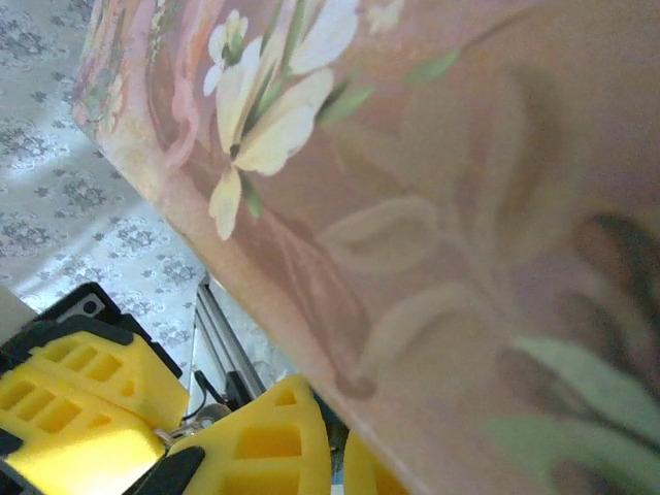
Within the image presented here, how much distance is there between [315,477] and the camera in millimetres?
57

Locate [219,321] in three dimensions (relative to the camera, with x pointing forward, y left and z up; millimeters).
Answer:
(547, 153, -100)

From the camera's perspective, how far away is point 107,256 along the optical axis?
57.3 centimetres

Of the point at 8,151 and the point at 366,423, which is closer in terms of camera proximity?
the point at 366,423

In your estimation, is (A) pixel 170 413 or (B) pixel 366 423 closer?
(B) pixel 366 423

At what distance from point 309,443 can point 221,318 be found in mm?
500

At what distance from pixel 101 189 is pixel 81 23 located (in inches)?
7.87

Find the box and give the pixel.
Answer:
(433, 206)

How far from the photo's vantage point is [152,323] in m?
0.64

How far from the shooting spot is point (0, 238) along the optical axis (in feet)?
1.66

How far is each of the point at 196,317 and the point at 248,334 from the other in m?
0.26

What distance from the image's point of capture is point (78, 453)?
0.378ft

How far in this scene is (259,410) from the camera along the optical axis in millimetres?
75

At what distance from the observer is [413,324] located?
6.1cm

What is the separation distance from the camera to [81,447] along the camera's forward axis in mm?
115

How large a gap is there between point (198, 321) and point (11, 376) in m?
0.52

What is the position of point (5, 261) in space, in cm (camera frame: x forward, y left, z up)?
(51.5, 42.1, -1.7)

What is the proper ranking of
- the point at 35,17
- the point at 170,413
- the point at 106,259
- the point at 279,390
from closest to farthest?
1. the point at 279,390
2. the point at 170,413
3. the point at 35,17
4. the point at 106,259

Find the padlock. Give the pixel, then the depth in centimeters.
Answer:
(336,433), 7.6 centimeters
